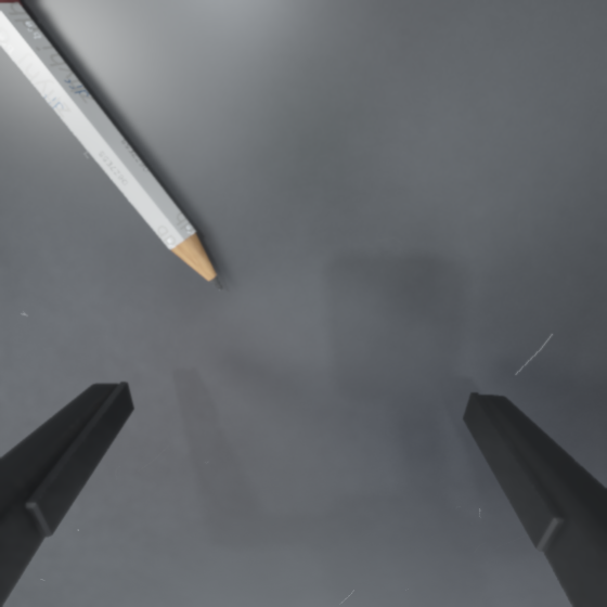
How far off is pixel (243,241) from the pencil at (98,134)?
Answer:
The straight-line distance between the pencil at (98,134) and pixel (243,241) is 4.4 cm.
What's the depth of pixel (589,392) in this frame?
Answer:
Relative to the camera, pixel (589,392) sits at a depth of 12.8 cm.
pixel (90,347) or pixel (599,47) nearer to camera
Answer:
From the camera's viewpoint, the closer of pixel (90,347) and pixel (599,47) is pixel (599,47).
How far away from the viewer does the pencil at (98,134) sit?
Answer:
Seen from the camera, the pencil at (98,134) lies at a depth of 8.1 cm.
